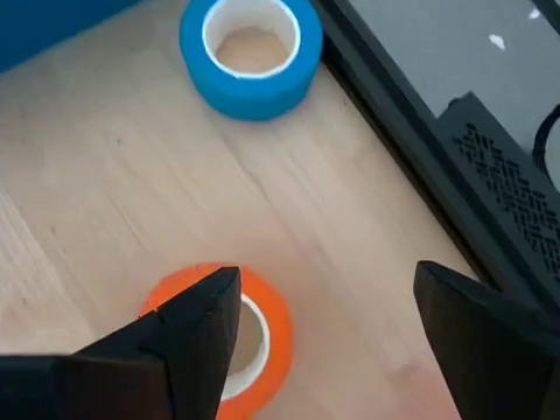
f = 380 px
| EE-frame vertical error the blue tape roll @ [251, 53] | 6 cm up. |
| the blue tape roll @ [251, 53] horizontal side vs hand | Left. |
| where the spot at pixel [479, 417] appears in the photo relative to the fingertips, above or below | Below. |
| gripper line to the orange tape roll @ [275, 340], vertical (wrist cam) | 4 cm down. |
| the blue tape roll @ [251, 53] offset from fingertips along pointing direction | 11 cm. |
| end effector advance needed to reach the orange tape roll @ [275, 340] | 2 cm. |
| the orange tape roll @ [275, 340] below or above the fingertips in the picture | Below. |
